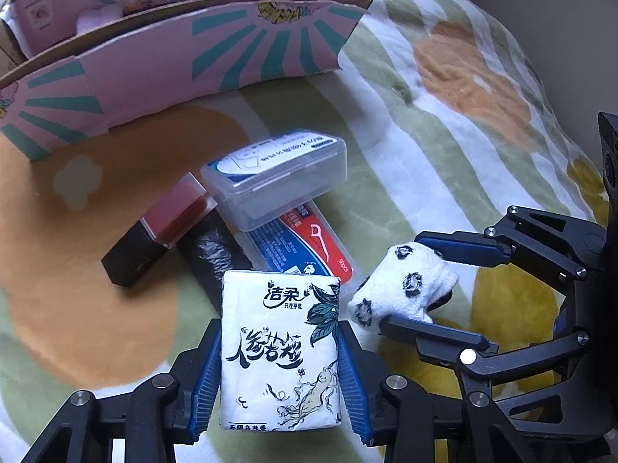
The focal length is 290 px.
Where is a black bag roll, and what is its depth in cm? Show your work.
Location: (211, 252)
Opposite edges: (195, 276), (240, 247)
Size in the image = √((240 - 195)² + (276 - 247)²) = 54 px
Real size ≈ 3.4 cm
Depth = focal length · real size / size in the image = 290 · 3.4 / 54 = 18.3 cm
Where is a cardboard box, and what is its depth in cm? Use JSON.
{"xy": [195, 32], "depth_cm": 14.6}
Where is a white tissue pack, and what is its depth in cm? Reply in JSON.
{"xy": [279, 349], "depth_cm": 10.1}
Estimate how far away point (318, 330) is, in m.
0.106
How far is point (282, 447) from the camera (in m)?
0.145
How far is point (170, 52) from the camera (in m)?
0.154
